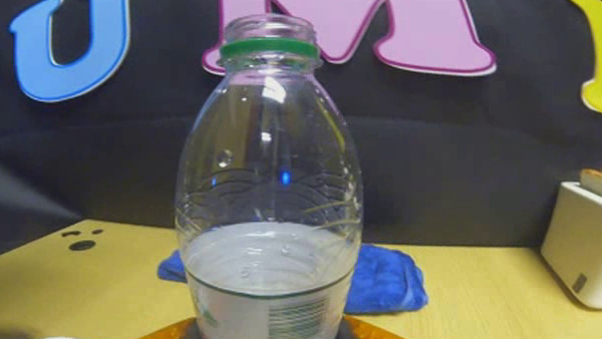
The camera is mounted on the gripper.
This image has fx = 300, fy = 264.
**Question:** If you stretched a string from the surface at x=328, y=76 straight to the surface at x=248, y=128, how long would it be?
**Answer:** Approximately 38.4 cm.

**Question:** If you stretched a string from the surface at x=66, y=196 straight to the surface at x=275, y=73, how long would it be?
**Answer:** Approximately 69.2 cm.

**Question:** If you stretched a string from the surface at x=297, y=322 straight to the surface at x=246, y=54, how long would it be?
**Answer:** Approximately 10.6 cm.

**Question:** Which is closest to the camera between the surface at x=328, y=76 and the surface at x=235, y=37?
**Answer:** The surface at x=235, y=37 sits closer.

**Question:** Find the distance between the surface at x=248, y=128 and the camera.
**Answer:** Approximately 8.9 cm.

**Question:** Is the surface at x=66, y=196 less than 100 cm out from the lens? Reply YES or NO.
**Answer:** YES

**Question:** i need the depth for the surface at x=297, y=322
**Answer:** 9.2 cm or so.

